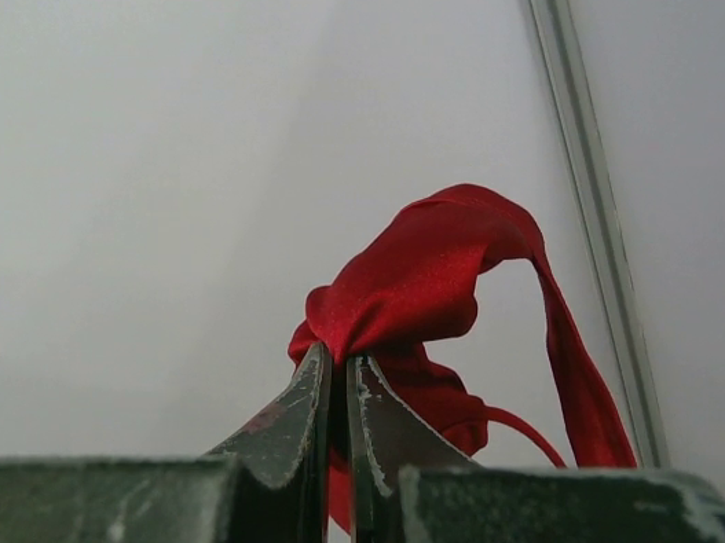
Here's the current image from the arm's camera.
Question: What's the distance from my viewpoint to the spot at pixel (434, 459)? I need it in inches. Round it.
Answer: 3 in

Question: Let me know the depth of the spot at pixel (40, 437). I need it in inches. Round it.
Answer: 27 in

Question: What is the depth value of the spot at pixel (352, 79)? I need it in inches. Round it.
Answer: 23 in

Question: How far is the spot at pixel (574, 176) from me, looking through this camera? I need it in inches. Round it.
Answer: 24 in

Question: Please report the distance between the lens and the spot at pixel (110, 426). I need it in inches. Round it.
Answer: 27 in

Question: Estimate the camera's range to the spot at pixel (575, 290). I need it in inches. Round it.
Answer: 26 in

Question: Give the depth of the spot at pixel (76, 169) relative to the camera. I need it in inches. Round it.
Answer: 23 in

